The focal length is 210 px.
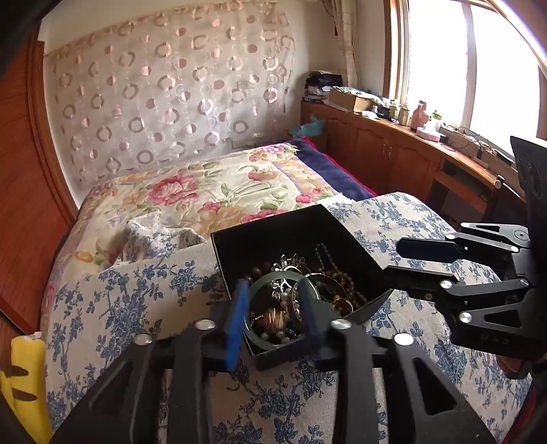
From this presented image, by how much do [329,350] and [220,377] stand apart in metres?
0.136

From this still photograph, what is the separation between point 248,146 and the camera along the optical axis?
1.957 m

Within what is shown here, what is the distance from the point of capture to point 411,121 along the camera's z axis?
3.740 feet

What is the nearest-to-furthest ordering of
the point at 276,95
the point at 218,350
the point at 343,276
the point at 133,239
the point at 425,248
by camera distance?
the point at 218,350, the point at 425,248, the point at 343,276, the point at 133,239, the point at 276,95

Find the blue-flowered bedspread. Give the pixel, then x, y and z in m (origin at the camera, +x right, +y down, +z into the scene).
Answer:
(143, 301), at (-0.151, 0.080, 0.202)

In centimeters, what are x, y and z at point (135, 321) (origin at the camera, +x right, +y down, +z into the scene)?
(-15.2, 9.8, 17.9)

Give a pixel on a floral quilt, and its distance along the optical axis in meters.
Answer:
(218, 191), 0.933 meters

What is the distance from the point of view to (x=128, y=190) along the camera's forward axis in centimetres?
94.3

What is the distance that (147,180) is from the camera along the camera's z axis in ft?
3.366

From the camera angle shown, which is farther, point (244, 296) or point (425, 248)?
point (425, 248)

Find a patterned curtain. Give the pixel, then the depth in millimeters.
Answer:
[164,102], 1361 millimeters

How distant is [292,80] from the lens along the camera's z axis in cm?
167.9

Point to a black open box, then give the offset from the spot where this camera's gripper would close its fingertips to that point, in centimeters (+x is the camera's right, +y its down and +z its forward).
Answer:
(345, 235), offset (7.3, -3.2, 7.4)

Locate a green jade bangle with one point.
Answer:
(259, 283)

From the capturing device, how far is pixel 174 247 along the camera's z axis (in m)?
0.624

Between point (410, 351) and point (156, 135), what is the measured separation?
79.74 inches

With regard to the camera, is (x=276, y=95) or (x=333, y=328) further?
(x=276, y=95)

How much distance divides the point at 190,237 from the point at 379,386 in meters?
0.626

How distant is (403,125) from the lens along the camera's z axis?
123.4 cm

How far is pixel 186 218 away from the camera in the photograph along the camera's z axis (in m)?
0.763

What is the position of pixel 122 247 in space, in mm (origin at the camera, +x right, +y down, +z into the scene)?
(-569, 56, 643)

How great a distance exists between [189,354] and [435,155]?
53.90 inches
